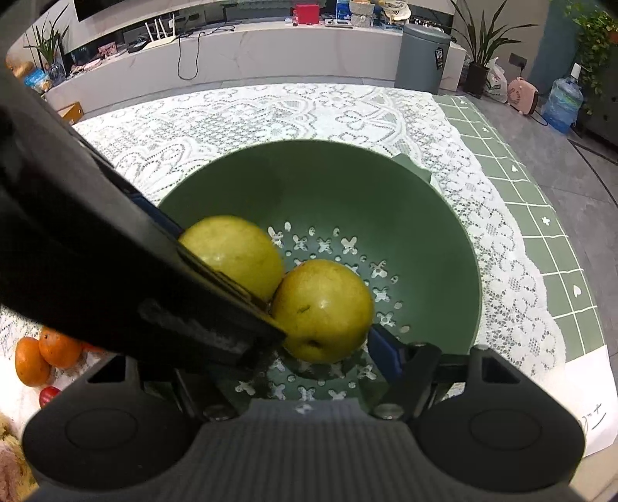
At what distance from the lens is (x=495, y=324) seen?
7.96 inches

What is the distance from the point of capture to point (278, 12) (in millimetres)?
1229

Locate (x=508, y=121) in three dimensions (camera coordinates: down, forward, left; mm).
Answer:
(-834, 1268, -1223)

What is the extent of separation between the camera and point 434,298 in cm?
17.0

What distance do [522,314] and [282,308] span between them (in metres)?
0.217

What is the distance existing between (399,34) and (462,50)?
0.378 meters

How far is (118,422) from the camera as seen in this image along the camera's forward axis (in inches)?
1.76

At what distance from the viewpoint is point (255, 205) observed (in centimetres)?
22.2

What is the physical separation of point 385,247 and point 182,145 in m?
0.289

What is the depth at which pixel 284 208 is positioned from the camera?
0.770 ft

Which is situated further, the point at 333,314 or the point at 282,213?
the point at 282,213

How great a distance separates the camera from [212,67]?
4.263 feet

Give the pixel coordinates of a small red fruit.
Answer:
[49,396]

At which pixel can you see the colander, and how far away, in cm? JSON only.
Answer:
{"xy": [406, 216], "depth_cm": 19.3}

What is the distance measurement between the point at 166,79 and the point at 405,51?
1.333 meters

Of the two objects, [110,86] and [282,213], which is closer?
[282,213]

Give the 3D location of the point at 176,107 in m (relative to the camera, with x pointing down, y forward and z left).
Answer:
(-0.258, 0.408, 0.217)

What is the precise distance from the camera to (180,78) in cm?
133.0

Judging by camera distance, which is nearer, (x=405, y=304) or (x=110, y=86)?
(x=405, y=304)

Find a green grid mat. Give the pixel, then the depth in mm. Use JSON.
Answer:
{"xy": [541, 216], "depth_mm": 272}
